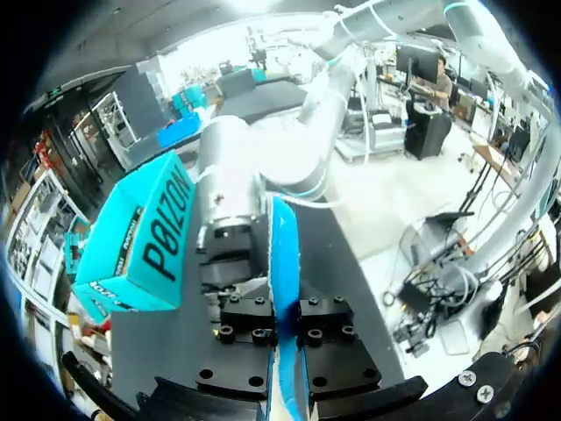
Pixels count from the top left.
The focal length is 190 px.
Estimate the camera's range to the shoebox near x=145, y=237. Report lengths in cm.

The camera is 27.2 centimetres from the shoebox near x=145, y=237.

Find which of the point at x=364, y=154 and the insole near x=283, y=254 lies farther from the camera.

My answer is the point at x=364, y=154.

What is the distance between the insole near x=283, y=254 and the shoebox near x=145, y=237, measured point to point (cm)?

Best guess: 31.7 centimetres.

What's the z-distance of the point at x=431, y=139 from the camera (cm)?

That's 141.5 centimetres.

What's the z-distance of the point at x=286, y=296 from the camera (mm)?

Looks like 90 millimetres.

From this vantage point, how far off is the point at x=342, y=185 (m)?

I'd say 1.471 metres.

